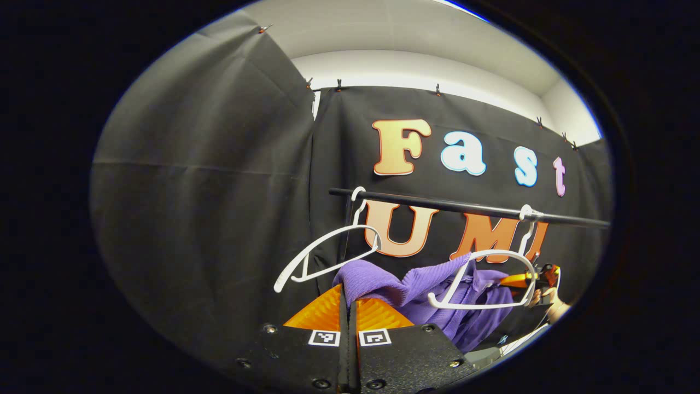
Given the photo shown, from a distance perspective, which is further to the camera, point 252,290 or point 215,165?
point 252,290

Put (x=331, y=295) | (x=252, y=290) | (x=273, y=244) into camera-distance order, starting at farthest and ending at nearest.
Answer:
1. (x=273, y=244)
2. (x=252, y=290)
3. (x=331, y=295)

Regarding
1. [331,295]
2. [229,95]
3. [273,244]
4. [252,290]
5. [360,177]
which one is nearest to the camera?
[331,295]

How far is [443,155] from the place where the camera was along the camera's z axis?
0.699 m

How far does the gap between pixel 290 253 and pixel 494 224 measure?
0.945 metres

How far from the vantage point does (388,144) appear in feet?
2.576

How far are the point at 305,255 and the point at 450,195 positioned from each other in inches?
26.46

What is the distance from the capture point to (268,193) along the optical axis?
0.590 m

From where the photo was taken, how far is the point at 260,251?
0.528m

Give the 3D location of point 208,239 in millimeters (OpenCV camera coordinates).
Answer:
(-350, 111, 320)

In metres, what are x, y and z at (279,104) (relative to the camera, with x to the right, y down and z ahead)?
(-0.300, -0.470, 0.609)

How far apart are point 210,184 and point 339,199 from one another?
0.634m

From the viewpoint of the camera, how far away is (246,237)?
18.53 inches

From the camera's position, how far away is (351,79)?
0.977 metres

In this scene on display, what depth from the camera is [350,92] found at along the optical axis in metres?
0.911

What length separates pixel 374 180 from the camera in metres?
0.790

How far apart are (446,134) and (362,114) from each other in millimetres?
463

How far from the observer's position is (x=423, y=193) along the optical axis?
712 millimetres

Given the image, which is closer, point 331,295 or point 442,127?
point 331,295

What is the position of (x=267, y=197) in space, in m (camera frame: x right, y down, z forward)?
(-0.295, -0.011, 0.583)

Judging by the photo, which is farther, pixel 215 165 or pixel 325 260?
pixel 325 260

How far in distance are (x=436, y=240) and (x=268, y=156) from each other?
0.794 m

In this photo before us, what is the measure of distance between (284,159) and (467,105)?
102.8cm
